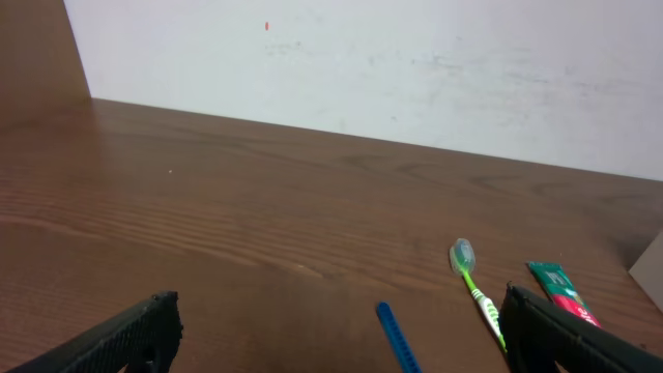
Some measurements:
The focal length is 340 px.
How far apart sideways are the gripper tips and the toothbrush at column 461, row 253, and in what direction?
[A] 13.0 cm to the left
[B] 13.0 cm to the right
B

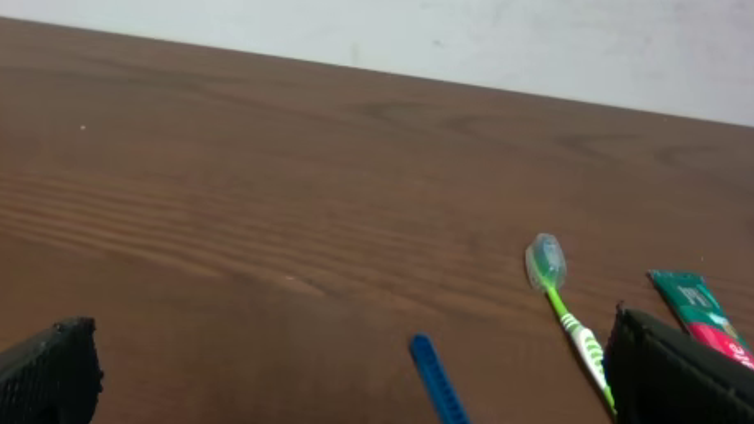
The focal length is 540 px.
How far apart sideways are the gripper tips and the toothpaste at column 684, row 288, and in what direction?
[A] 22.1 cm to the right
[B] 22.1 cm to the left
A

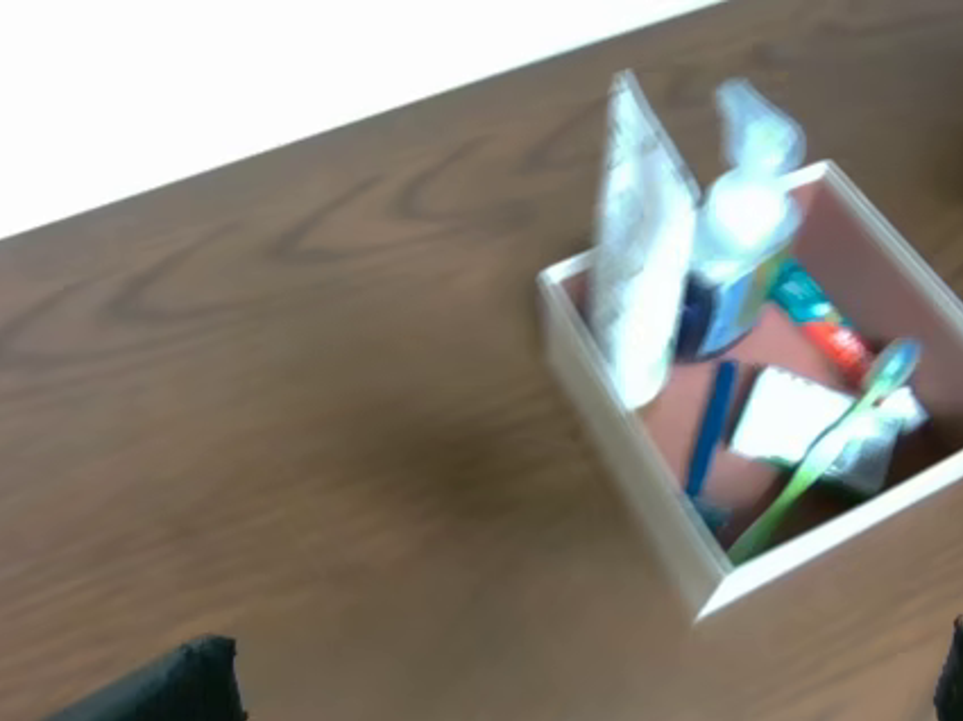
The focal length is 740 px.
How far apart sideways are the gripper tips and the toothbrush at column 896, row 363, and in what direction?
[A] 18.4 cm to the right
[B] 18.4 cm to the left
A

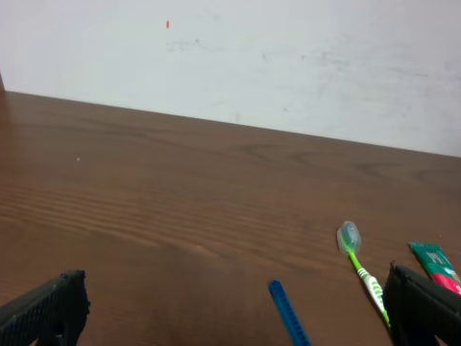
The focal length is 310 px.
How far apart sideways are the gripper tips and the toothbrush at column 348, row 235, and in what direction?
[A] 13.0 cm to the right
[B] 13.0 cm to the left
A

